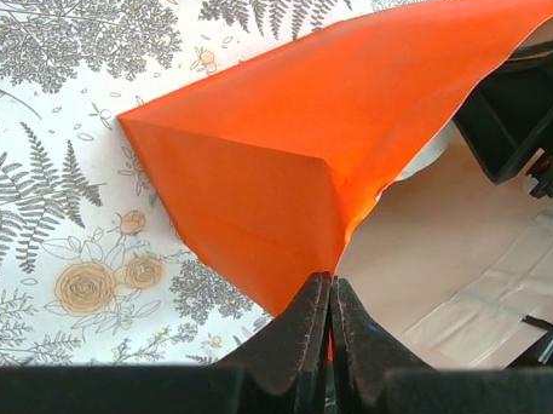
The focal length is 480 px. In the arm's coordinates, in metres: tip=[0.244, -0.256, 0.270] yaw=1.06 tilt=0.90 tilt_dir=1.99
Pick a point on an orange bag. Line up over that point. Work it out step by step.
Orange bag: at (283, 207)
Where the gripper would land: (127, 200)
Offset right in the picture ~ 0.006 m
Offset up in the picture ~ 0.020 m
Picture right, in the arm's axes = (cos(yaw), sin(yaw)) = (cos(1.06), sin(1.06)) = (0.489, 0.872)
Picture up, in the arm's axes = (-sin(yaw), cos(yaw)) = (-0.872, 0.489)
Move = offset right * picture right + offset up * picture up = 0.006 * (0.489, 0.872) + 0.020 * (-0.872, 0.489) = (-0.015, 0.015) m
New position = tip + move = (0.244, -0.256) + (-0.015, 0.015) = (0.229, -0.241) m
Distance to move = sqrt((-0.015)**2 + 0.015**2) = 0.021 m
Lined up before the move (within 0.02 m)? 0.021 >= 0.02, so no
